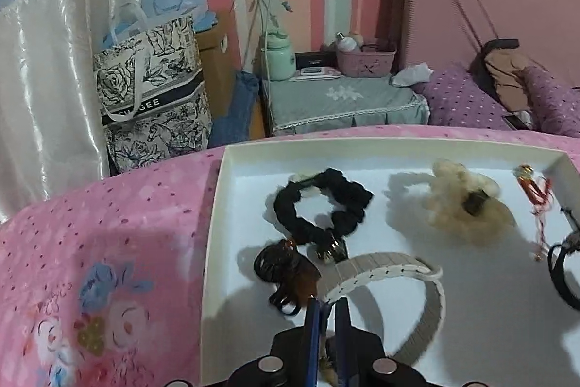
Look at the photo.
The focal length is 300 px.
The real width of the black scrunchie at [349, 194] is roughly 5.9 cm.
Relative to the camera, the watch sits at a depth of 13.6 cm.
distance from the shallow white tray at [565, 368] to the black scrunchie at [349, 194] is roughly 21.3 cm
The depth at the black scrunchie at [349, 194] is 21.0 cm.
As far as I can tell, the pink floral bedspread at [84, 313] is 15.0 cm from the camera.
